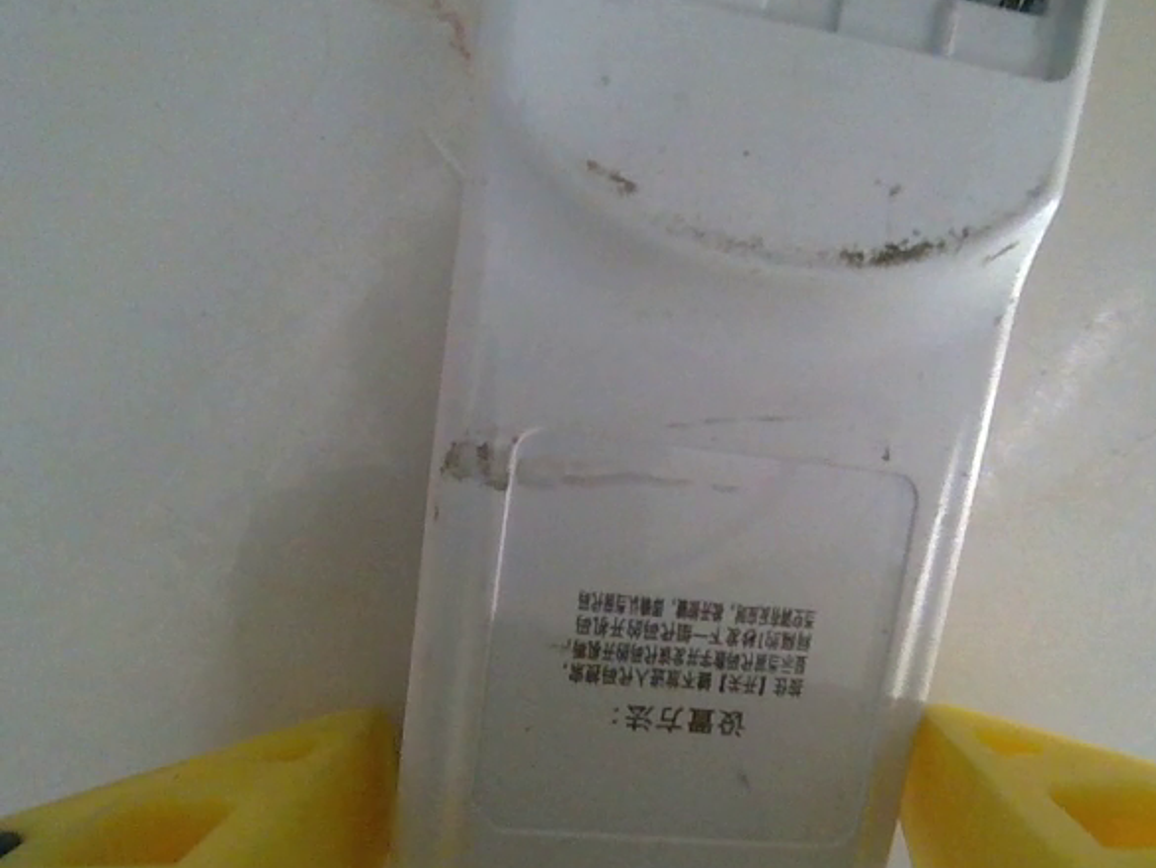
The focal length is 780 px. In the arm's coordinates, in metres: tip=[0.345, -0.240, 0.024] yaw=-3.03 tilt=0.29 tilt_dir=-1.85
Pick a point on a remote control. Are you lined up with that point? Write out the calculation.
Remote control: pixel (672, 479)
Spot straight below the gripper: (646, 747)
Gap right in the picture ≈ 0.001 m
Gap up in the picture ≈ 0.036 m
Picture right, in the arm's axes = (cos(yaw), sin(yaw)) = (cos(-3.03), sin(-3.03)) = (-0.994, -0.111)
Picture up, in the arm's axes = (-sin(yaw), cos(yaw)) = (0.111, -0.994)
Move = gap right × picture right + gap up × picture up = 0.001 × (-0.994, -0.111) + 0.036 × (0.111, -0.994) = (0.003, -0.036) m
New position = tip + move = (0.345, -0.240) + (0.003, -0.036) = (0.348, -0.276) m
Length of the move = √(0.003² + (-0.036)²) = 0.036 m
Lined up (within 0.02 m)? 0.036 ≥ 0.02, so no
